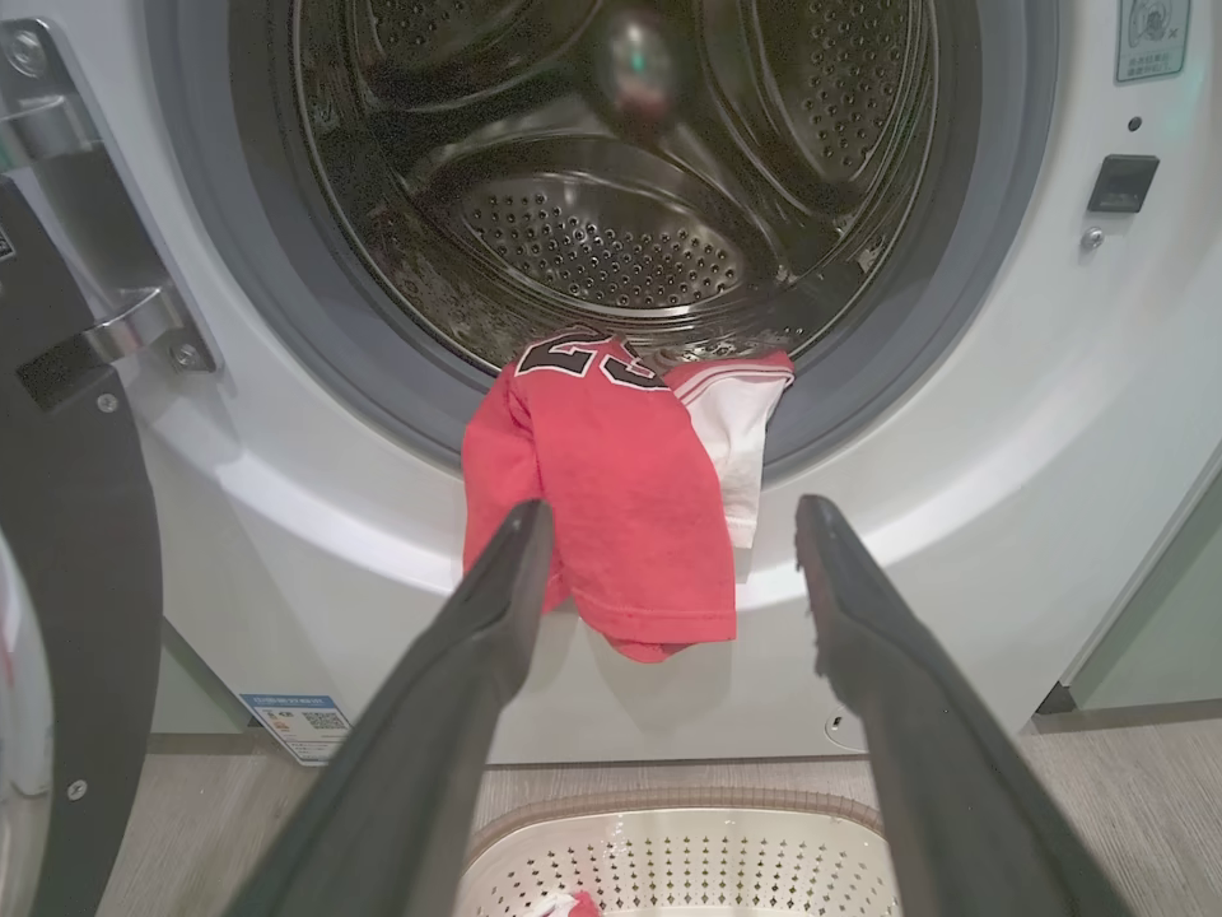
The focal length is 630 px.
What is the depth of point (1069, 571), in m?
0.371
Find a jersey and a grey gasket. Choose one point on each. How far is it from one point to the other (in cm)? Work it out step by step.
Jersey: pixel (620, 510), depth ≈ 31.9 cm
Grey gasket: pixel (288, 306), depth ≈ 27.4 cm
Difference in the image plane ≈ 17.1 cm
Depth difference = 31.9 - 27.4 = 4.5 cm
Distance = √(difference in the image plane² + depth difference²) = √(17.1² + 4.5²) = 17.7 cm
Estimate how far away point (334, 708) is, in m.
0.458
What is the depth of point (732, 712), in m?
0.473
